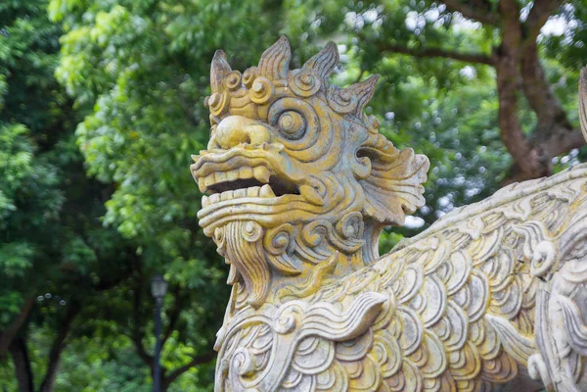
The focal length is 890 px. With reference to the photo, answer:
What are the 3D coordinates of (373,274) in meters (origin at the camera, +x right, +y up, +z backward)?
(0.27, -0.27, -3.06)

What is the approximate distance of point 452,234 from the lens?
2.93 m

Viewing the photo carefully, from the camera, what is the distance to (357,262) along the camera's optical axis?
336 cm

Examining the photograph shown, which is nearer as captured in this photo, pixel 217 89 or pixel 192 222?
pixel 217 89

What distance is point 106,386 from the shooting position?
12984 millimetres

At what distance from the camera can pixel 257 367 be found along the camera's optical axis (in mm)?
3027

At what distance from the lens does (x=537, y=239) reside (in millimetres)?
2592

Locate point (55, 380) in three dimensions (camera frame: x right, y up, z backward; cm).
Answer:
(-334, -258, -1248)

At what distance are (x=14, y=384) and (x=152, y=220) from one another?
8.15m

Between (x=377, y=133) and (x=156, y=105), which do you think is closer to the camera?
(x=377, y=133)

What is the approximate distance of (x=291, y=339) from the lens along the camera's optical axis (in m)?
2.98

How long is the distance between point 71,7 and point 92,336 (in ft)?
20.4

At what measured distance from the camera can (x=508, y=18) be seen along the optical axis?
6.47 metres

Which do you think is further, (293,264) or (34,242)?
(34,242)

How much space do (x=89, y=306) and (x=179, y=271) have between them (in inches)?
178

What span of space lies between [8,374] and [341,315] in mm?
11738

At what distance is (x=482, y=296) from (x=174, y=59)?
4.63m

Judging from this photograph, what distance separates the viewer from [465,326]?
271cm

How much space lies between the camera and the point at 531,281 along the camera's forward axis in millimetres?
2586

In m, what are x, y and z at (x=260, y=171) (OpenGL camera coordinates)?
(-0.11, 0.08, -3.12)

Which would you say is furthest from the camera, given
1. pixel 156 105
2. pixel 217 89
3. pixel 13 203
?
pixel 13 203

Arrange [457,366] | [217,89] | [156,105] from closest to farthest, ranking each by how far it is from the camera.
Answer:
1. [457,366]
2. [217,89]
3. [156,105]

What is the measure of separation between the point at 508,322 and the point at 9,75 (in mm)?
7531
